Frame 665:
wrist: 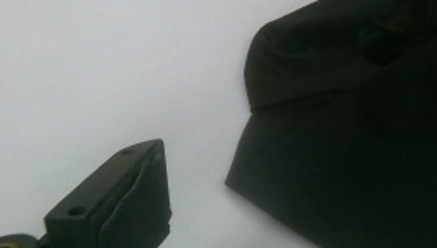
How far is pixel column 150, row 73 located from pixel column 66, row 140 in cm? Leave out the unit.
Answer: 6.0
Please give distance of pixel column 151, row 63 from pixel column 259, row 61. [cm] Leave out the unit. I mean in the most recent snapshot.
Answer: 6.5
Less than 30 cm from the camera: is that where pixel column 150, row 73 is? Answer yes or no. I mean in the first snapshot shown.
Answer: yes
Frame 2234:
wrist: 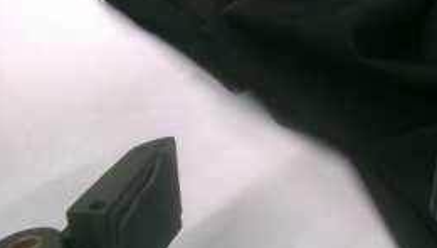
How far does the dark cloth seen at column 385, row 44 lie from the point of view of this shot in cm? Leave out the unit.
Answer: 17.0
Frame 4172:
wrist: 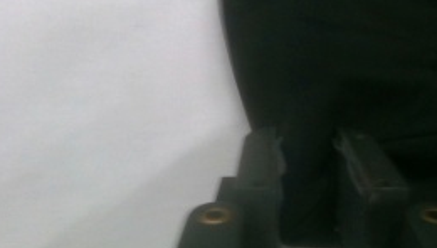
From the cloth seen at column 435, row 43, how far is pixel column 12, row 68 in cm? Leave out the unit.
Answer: 15.3
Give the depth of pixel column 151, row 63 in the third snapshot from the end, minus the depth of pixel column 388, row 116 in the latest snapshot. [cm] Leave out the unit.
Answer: 11.3
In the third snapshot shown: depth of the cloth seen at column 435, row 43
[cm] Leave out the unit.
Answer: 13.7
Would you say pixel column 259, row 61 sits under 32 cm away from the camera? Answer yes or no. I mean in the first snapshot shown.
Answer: yes
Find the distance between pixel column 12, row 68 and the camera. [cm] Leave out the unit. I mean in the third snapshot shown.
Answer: 12.6
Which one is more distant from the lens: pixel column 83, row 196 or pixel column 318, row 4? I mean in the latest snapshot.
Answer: pixel column 318, row 4
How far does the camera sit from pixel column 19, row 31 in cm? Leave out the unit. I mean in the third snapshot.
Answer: 13.3
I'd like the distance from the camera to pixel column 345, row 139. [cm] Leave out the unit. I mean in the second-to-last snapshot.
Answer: 14.9
